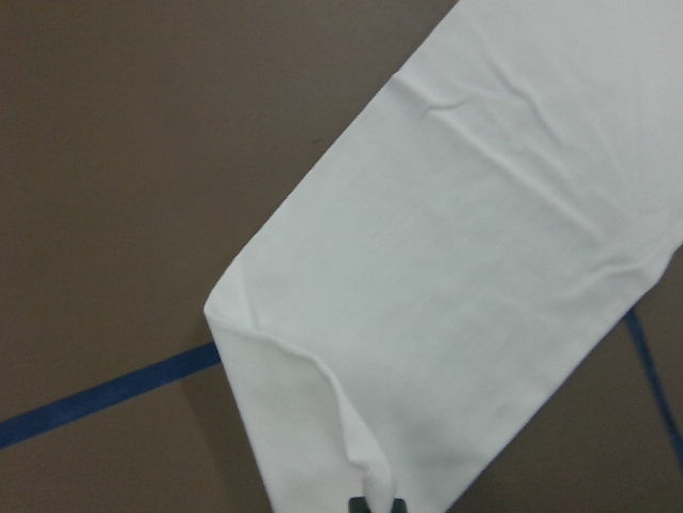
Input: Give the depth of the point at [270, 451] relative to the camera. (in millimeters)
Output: 210 millimeters
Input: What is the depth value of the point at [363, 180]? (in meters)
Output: 0.251 meters
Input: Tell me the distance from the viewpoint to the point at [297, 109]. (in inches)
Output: 9.8 inches
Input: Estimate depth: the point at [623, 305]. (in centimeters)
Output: 27.9 centimeters
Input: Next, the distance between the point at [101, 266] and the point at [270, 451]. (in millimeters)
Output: 106 millimeters
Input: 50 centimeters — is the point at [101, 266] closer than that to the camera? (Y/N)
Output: Y
